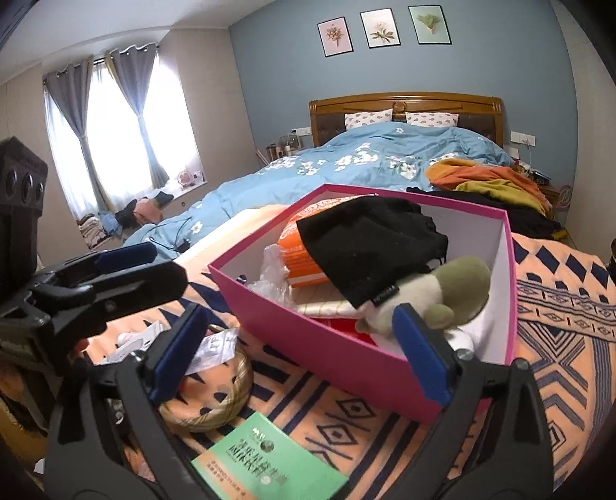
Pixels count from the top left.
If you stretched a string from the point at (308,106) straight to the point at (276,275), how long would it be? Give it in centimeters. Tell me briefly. The point at (308,106) and the point at (276,275) sit about 236.6 centimeters from each other.
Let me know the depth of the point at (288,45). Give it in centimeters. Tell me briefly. The camera sees the point at (288,45) at a depth of 185.5 centimeters.
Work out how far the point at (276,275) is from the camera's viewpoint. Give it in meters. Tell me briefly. The camera is separated from the point at (276,275) by 0.250 meters.
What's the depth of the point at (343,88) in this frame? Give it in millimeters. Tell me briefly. The point at (343,88) is at a depth of 1863 millimeters.
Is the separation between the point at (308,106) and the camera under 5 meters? yes
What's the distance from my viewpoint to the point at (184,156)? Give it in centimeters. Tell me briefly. The distance between the lens and the point at (184,156) is 230.6 centimeters.
